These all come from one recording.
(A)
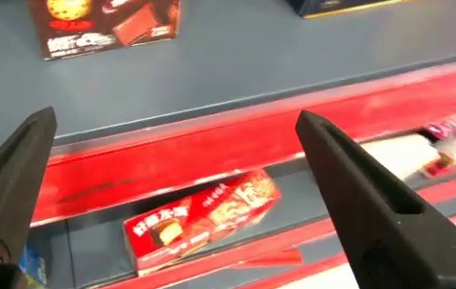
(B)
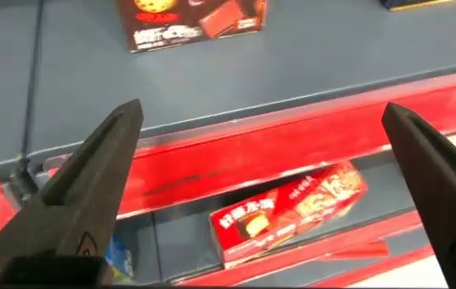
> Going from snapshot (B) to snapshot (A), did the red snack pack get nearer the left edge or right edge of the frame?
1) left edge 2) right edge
1
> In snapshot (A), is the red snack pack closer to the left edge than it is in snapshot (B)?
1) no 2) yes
2
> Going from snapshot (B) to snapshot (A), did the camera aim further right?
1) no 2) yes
2
